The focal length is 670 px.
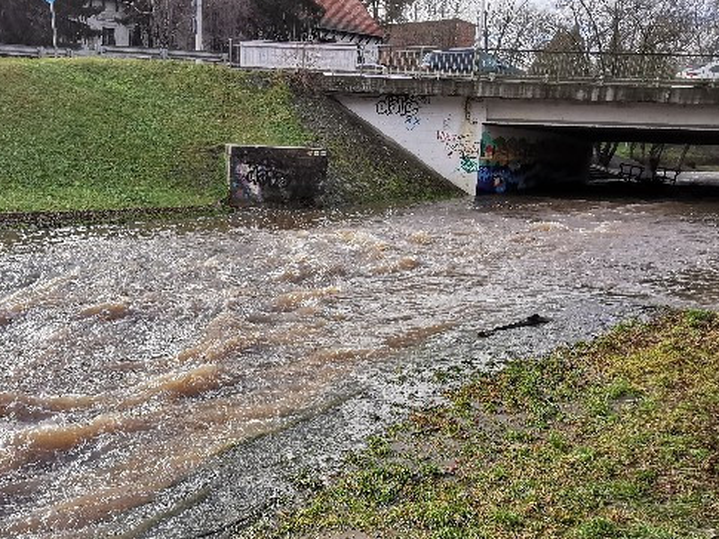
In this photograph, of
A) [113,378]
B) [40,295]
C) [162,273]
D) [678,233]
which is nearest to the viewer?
[113,378]

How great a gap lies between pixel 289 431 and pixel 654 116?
24.4m

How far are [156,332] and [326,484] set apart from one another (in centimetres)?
481

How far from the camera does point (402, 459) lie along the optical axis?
5.67m

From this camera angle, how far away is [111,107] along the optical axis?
2467 cm

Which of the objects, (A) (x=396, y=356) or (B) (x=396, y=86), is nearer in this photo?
(A) (x=396, y=356)

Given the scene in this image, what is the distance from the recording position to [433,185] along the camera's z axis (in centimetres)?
2697

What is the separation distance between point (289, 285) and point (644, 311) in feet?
19.1

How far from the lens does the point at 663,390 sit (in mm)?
7071

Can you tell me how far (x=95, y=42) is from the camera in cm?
4803

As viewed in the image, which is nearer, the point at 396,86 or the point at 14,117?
the point at 14,117

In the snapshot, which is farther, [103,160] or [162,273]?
[103,160]

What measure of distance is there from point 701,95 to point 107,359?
24618 mm

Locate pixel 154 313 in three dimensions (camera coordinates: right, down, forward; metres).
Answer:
(-3.17, 0.68, 10.08)

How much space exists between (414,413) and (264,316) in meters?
4.04

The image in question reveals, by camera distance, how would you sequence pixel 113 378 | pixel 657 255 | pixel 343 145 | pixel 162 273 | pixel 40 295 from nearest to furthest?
1. pixel 113 378
2. pixel 40 295
3. pixel 162 273
4. pixel 657 255
5. pixel 343 145

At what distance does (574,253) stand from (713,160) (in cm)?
4085

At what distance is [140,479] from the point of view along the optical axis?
539 cm

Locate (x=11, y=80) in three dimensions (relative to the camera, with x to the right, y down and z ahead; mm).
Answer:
(-12604, -6740, 24123)

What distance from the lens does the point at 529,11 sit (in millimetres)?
60920

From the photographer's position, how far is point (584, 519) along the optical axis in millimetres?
4519

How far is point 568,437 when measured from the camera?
19.6 feet

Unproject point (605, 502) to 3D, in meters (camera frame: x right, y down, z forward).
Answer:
(1.72, 1.66, 4.78)
